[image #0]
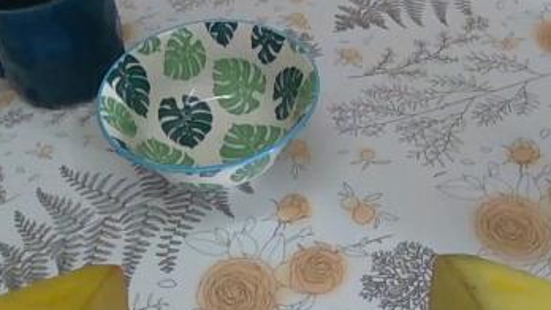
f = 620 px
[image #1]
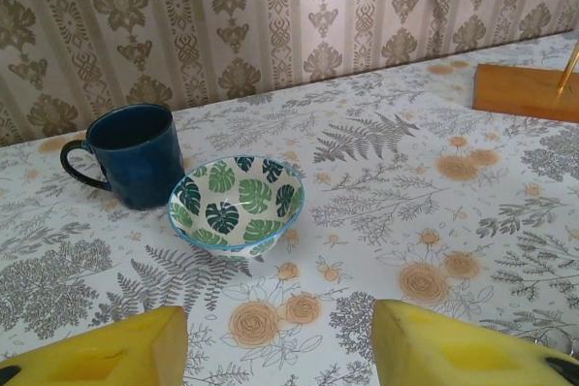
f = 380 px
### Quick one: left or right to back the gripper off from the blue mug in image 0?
right

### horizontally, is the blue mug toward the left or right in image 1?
left

